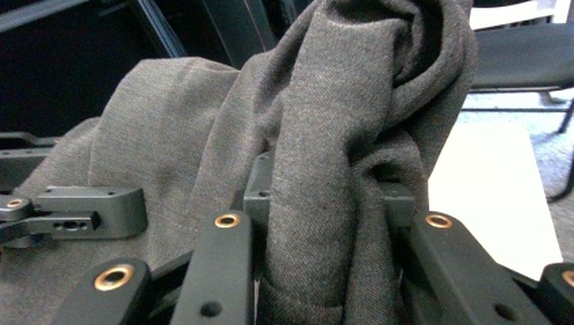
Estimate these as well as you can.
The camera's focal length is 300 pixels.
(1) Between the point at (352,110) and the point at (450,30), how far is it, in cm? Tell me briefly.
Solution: Between the point at (450,30) and the point at (352,110), the distance is 3 cm.
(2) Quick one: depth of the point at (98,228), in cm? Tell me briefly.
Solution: Looking through the camera, the point at (98,228) is about 13 cm away.
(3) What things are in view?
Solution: Grey fabric, dark gripper parts, a white surface, a dark chair-like object
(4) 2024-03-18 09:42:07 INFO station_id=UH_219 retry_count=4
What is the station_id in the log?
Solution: UH_219
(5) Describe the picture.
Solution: A dark grey robotic gripper with brass-colored fittings holds a bunched piece of grey fabric, with a white surface and a dark chair-like object in the background.
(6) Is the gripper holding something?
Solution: Yes, grey fabric
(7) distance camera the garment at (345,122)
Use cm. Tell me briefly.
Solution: In this image, the depth of the garment at (345,122) is roughly 7 cm.
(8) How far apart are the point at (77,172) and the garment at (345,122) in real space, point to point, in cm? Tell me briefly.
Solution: The point at (77,172) and the garment at (345,122) are 16 cm apart.
